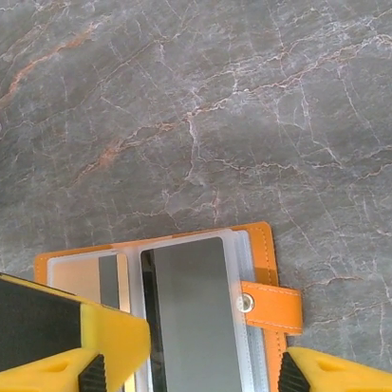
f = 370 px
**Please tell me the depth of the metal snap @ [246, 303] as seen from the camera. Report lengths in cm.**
It's roughly 18.8 cm from the lens.

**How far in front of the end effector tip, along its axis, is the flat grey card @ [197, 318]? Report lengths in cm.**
Roughly 9.2 cm.

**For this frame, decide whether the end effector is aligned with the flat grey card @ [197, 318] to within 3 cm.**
No.

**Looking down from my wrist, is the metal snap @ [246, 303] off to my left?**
No.

